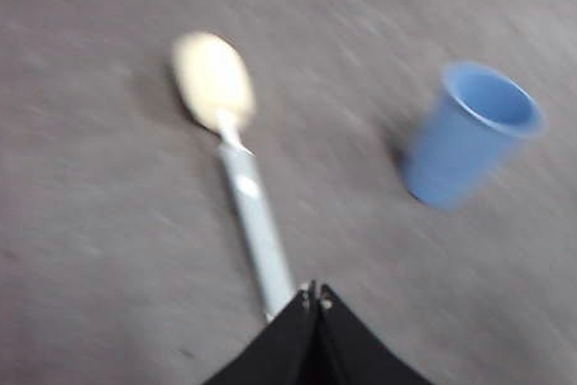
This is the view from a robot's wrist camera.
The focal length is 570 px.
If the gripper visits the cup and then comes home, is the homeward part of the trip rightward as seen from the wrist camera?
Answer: no
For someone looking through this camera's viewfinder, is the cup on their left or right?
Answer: right
